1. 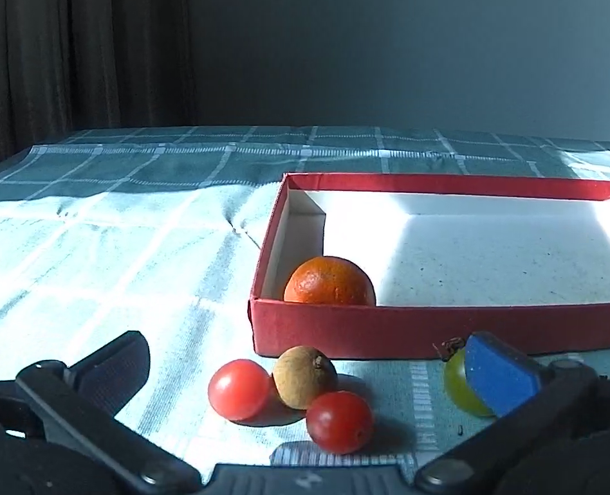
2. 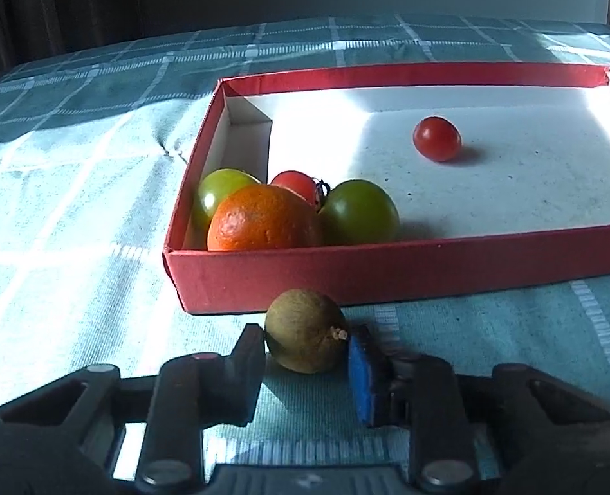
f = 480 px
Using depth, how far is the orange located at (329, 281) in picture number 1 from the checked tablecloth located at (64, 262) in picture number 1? 207 mm
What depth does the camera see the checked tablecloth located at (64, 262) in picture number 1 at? 317 mm
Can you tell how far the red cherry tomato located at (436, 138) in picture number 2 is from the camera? 258 mm
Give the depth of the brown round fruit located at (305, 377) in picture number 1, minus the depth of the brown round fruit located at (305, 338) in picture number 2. 50 mm
